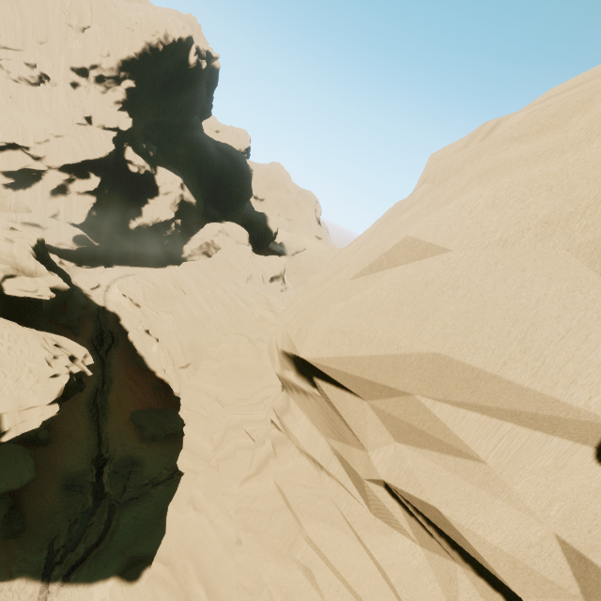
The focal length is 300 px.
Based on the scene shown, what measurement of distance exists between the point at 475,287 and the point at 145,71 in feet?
233

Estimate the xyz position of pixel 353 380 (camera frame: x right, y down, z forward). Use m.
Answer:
(0.71, 1.07, 4.02)

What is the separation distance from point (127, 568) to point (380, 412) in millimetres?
31214

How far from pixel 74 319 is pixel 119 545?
26780mm

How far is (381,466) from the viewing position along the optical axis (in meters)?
4.01

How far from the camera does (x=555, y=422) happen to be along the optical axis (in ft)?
8.14

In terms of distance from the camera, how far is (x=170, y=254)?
2657 inches

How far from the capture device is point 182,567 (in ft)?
33.6

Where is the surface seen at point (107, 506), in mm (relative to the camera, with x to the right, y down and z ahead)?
(-17710, 18917, 27578)

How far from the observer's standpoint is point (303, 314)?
5.20 metres

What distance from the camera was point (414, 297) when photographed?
342cm

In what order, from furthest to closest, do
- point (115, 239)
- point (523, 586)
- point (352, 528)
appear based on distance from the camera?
point (115, 239) > point (352, 528) > point (523, 586)

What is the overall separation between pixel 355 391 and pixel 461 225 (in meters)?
2.43

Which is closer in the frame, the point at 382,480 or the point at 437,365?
the point at 437,365

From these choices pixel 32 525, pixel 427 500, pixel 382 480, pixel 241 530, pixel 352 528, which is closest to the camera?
pixel 427 500

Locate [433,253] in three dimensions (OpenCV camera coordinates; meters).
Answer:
(1.53, -0.55, 3.47)

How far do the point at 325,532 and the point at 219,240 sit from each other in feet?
217

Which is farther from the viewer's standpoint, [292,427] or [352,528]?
[292,427]

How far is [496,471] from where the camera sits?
2.79m

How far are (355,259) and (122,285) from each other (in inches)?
2015

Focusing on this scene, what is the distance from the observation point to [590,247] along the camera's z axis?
2502mm

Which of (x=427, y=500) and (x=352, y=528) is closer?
(x=427, y=500)

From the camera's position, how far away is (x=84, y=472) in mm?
29109
